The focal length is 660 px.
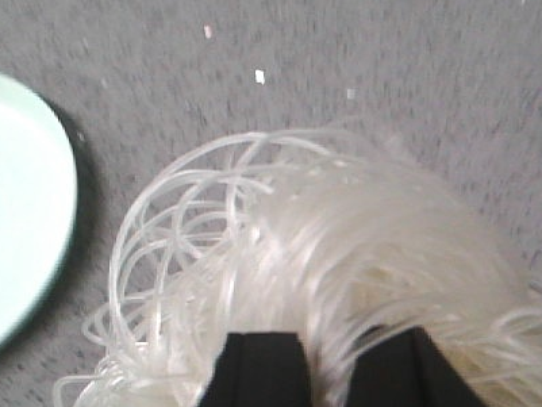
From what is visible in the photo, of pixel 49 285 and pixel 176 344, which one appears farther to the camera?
pixel 49 285

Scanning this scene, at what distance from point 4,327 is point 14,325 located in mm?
12

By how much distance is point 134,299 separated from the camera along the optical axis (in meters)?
0.313

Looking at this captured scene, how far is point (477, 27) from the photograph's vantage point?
38.3 centimetres

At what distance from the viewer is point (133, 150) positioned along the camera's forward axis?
367mm

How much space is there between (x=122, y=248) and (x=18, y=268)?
51mm

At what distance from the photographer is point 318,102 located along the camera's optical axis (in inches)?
14.62

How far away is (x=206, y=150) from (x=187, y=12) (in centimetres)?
10.4

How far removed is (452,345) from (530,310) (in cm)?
3.1

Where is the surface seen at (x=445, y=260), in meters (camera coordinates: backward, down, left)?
(-0.149, 0.013, -0.040)

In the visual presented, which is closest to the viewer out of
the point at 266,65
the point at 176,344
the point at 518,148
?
the point at 176,344

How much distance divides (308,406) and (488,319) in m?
0.071

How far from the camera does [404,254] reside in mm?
144

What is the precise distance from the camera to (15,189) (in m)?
0.359

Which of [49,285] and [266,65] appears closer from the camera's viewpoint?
[49,285]

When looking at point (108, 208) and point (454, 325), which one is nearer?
point (454, 325)

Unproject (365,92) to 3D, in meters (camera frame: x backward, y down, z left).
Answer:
(-0.371, -0.062, -0.053)

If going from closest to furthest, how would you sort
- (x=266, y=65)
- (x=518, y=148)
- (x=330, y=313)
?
(x=330, y=313) → (x=518, y=148) → (x=266, y=65)

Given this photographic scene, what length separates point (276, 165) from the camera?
33.7 cm

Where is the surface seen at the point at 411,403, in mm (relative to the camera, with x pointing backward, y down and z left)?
(-90, 27, -19)

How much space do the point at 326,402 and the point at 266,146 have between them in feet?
0.859

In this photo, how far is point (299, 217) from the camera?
14.8 centimetres

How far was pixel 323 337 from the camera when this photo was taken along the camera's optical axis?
4.63 inches
